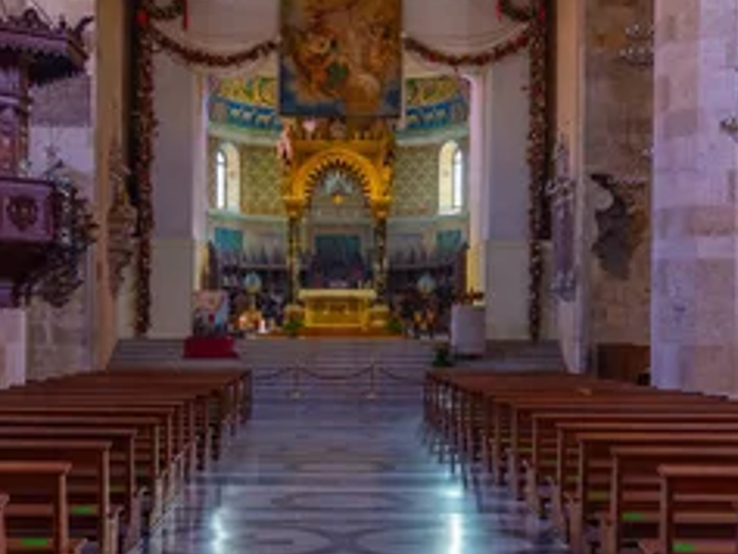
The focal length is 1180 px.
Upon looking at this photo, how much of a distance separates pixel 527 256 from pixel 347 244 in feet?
33.0

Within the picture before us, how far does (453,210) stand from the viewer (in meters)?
33.1

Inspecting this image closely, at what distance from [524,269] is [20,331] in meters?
13.5

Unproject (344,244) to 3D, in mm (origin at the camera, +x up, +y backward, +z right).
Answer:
(947, -34816, -751)

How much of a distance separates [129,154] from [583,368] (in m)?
10.0

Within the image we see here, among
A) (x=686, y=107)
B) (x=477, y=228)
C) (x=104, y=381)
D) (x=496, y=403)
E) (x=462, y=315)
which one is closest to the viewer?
(x=496, y=403)

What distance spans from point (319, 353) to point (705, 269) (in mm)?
10044

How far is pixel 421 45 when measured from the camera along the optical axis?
25580 mm

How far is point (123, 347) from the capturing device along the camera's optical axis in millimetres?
22948

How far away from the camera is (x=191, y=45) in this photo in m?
26.2

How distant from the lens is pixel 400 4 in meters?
23.4

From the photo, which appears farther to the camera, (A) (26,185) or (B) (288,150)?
(B) (288,150)

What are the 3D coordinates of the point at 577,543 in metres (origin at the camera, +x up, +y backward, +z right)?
(-1.52, -6.70, 1.19)

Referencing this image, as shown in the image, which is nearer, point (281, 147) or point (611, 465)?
point (611, 465)

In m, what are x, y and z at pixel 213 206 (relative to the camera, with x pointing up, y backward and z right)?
(1.91, -32.40, -4.30)

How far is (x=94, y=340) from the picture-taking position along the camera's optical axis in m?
20.7

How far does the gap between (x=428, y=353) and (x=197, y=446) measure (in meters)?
12.7

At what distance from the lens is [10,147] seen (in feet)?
46.5

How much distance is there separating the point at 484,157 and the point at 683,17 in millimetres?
11730

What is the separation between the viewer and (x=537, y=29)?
2439 cm

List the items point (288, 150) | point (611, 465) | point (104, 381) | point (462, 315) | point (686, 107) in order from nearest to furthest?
point (611, 465), point (104, 381), point (686, 107), point (462, 315), point (288, 150)

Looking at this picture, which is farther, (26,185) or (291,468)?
(26,185)

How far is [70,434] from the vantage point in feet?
21.2
